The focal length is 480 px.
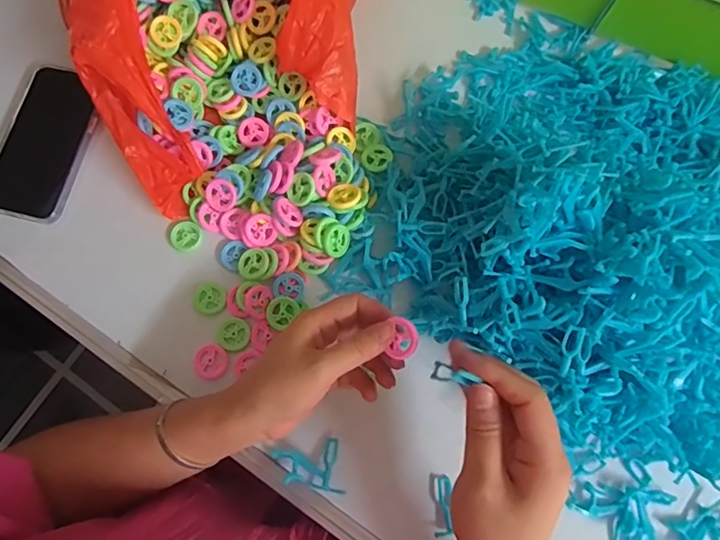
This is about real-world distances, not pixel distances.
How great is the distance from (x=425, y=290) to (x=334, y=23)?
0.788 ft

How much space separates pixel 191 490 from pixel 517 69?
1.637 feet

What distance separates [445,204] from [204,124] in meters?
0.245

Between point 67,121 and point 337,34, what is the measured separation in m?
0.277

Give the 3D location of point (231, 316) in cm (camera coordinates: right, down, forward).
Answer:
(-11.7, 4.2, 42.2)

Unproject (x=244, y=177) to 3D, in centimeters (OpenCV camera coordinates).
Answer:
(-10.9, -8.6, 43.8)

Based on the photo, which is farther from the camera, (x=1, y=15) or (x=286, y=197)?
(x=1, y=15)

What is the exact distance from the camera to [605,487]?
40.8cm

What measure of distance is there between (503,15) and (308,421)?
0.458m

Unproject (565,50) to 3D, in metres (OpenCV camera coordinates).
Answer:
(0.206, -0.223, 0.513)

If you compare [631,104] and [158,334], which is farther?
[631,104]

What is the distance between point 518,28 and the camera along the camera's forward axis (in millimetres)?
522

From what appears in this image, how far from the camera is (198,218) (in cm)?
43.4

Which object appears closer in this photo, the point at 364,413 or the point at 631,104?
the point at 364,413

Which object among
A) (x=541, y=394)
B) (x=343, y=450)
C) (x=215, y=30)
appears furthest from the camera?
(x=215, y=30)

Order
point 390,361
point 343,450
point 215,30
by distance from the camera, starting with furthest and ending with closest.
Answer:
point 215,30 → point 343,450 → point 390,361

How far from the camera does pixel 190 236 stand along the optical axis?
43.5 centimetres

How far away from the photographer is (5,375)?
3.107 ft

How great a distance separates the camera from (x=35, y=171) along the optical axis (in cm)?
43.8

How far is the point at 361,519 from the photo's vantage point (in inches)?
15.51

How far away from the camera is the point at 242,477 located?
463 millimetres

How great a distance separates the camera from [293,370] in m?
0.321

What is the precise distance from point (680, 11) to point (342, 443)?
0.491 m
